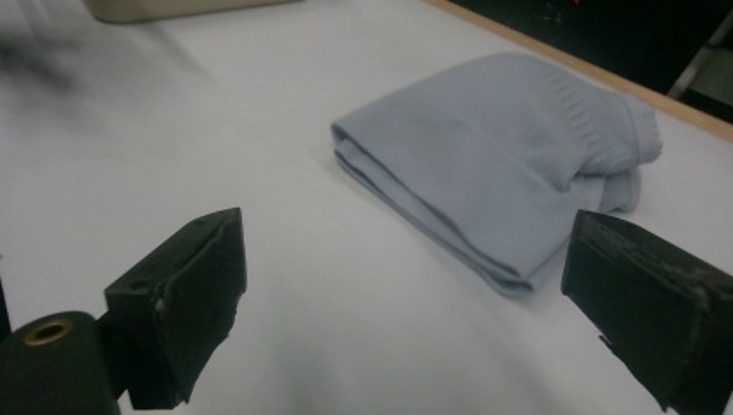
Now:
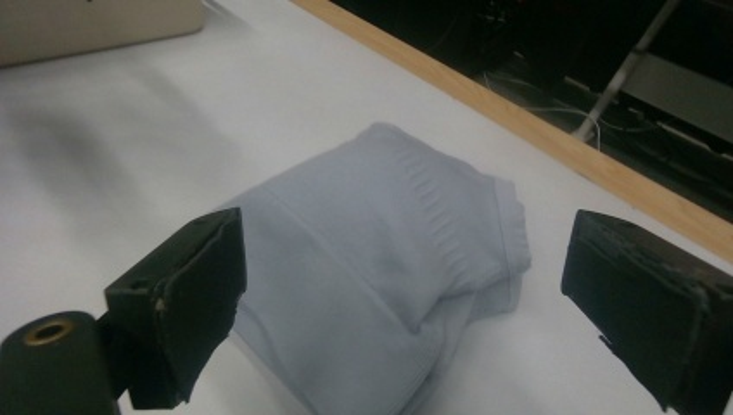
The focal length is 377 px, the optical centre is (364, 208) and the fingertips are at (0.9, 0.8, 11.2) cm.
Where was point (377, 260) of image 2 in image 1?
[523, 136]
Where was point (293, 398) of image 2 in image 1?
[443, 252]
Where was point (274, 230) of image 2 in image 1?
[422, 117]
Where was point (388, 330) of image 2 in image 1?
[536, 190]
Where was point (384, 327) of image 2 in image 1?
[533, 187]
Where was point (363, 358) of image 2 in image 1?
[517, 210]
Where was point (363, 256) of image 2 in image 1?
[510, 134]
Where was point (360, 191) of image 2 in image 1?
[501, 85]
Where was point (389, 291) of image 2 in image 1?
[536, 160]
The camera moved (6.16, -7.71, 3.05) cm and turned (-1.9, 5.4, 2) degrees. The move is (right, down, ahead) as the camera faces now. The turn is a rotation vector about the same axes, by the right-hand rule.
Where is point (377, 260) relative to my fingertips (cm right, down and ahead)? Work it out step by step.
In image 1: (523, 136)
Lens distortion: small
With the camera's turn undone = (523, 136) rotated by (1.9, -5.4, -2) degrees = (481, 121)
Shift in y = 121 - 260 = -139 px
Pixels from centre = 121 - 208 = -87 px
Depth = (focal length * move down - pixels from centre * move ahead) / shift = (377 * (-7.71) - (-87) * 3.05) / (-139) = (-2906.67 - (-265.35)) / (-139) = -2641.32 / (-139) = 19.0 cm
Right of the camera = (x - centre x) * depth / focal length = (377 - 364) * 19.0 / 377 = 0.7 cm
Down from the camera = (y - centre y) * depth / focal length = (260 - 208) * 19.0 / 377 = 2.6 cm
From the fingertips = (right, down, depth) - fingertips = (0.7, 2.6, 19.0) - (0.9, 0.8, 11.2) = (-0.2, 1.8, 7.8) cm
If I closed now, would that point be between the fingertips? no
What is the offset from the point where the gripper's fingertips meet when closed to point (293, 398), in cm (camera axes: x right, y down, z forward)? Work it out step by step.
In image 1: (443, 252)
Lens distortion: small
With the camera's turn undone = (443, 252) rotated by (1.9, -5.4, -2) degrees = (408, 237)
Shift in y = 237 - 398 = -161 px
Pixels from centre = 237 - 208 = 29 px
Depth = (focal length * move down - pixels from centre * move ahead) / shift = (377 * (-7.71) - 29 * 3.05) / (-161) = (-2906.67 - 88.45) / (-161) = -2995.12 / (-161) = 18.6 cm
Right of the camera: about -3.6 cm
Down from the camera: about 9.5 cm
From the fingertips = (right, down, depth) - fingertips = (-3.6, 9.5, 18.6) - (0.9, 0.8, 11.2) = (-4.5, 8.7, 7.4) cm
If I closed now, would that point be between the fingertips? no
